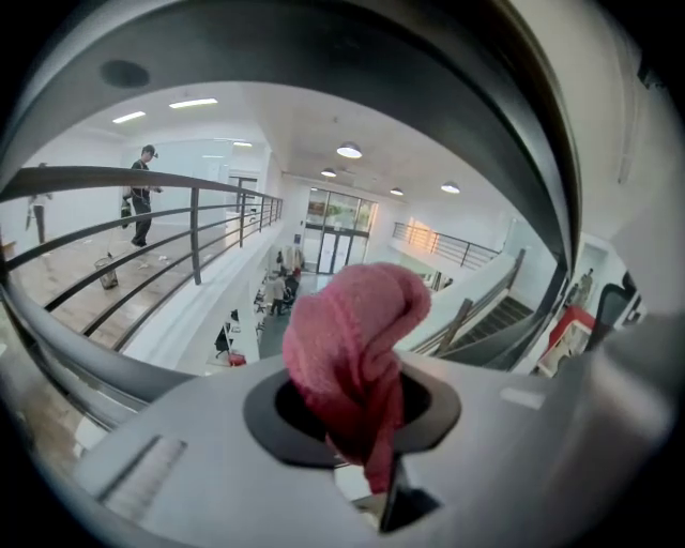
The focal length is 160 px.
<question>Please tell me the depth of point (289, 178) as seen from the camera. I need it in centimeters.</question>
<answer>629.9 centimeters</answer>
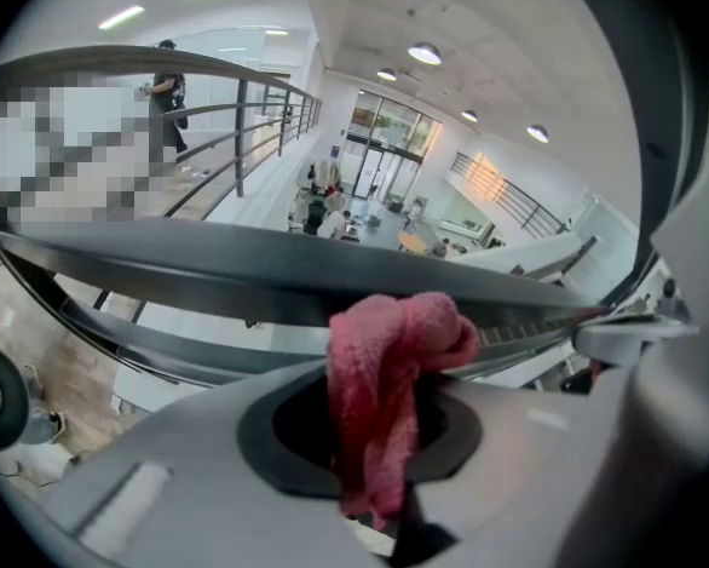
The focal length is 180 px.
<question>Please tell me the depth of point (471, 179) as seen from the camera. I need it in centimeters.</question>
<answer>562.3 centimeters</answer>
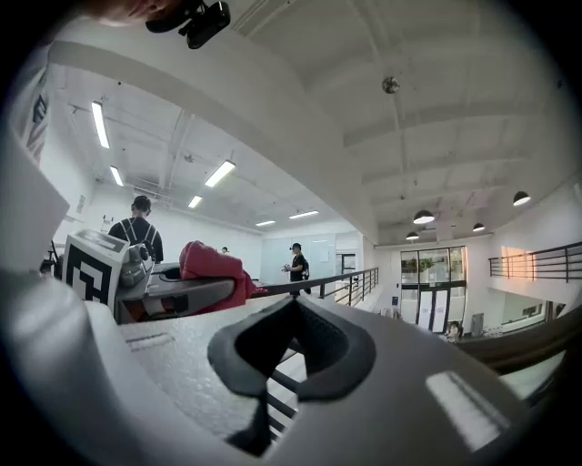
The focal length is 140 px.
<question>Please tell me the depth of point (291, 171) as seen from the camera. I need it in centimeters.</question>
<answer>137.5 centimeters</answer>
